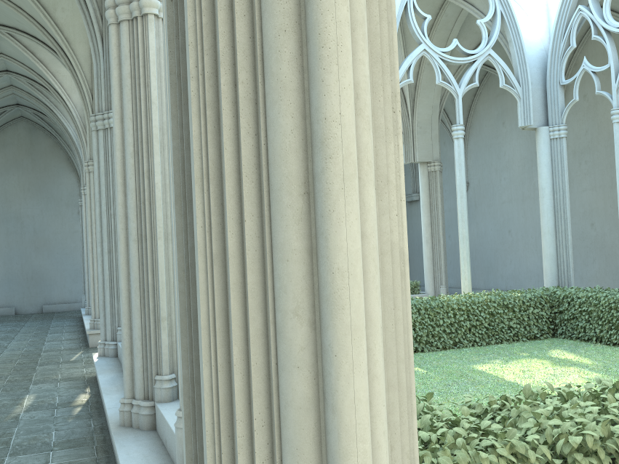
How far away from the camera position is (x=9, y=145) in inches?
996

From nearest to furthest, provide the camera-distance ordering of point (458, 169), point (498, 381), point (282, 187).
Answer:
point (282, 187), point (498, 381), point (458, 169)

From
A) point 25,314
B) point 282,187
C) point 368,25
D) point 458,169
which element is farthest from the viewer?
point 25,314

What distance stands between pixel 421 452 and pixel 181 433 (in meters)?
1.84

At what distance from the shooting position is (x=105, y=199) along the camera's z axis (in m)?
9.80

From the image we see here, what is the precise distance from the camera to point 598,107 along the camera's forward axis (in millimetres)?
17226

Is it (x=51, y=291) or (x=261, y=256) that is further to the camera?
(x=51, y=291)

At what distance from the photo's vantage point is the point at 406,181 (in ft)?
87.0

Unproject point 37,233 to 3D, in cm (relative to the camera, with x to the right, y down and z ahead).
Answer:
(-1080, 4, 2548)

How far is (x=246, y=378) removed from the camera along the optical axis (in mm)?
1863

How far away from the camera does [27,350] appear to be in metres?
13.8

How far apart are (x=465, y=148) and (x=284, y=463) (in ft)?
72.5

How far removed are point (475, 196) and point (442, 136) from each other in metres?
3.08

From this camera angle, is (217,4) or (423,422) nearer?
(217,4)

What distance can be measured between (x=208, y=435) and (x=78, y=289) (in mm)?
25709

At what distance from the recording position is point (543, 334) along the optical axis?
11.3 metres

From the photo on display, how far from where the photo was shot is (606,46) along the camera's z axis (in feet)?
38.0

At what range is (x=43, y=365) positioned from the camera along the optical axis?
1150 cm

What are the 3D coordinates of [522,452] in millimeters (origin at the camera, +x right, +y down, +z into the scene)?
(891, 923, 2694)

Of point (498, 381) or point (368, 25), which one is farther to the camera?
point (498, 381)

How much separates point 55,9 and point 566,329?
38.3 ft

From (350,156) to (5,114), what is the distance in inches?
988

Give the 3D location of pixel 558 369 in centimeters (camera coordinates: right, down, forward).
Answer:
(329, 182, 854)
